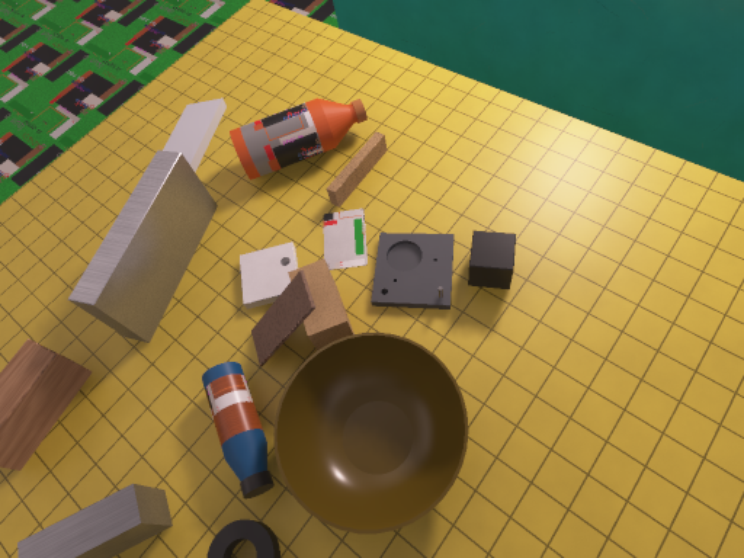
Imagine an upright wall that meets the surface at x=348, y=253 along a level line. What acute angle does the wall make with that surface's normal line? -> 0°
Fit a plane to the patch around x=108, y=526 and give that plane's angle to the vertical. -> 90°
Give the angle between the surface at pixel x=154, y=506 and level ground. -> 90°
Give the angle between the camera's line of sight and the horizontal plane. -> 60°
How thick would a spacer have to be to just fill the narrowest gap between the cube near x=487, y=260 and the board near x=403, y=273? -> 1.8cm
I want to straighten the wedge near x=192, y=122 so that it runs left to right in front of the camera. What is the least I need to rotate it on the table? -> 78°
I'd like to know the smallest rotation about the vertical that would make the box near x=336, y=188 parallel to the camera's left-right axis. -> 55°
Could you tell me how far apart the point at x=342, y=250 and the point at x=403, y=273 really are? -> 8.9cm
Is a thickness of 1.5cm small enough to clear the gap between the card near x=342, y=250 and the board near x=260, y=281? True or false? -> true
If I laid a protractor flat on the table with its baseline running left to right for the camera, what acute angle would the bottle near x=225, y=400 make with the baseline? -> 65°
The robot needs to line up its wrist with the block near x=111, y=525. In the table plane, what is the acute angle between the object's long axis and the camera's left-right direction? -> 26°
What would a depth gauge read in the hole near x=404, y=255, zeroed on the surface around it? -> 0.7cm
